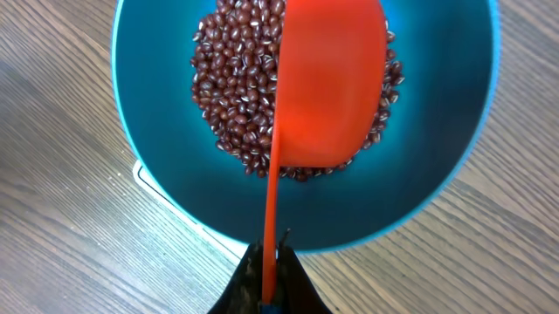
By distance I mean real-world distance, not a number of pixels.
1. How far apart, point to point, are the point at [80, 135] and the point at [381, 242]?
286 millimeters
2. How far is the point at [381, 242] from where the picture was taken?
232 millimeters
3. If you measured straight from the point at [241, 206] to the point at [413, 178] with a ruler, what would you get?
93 millimeters
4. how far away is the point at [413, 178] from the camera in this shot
136 millimeters
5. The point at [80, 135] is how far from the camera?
263 millimeters
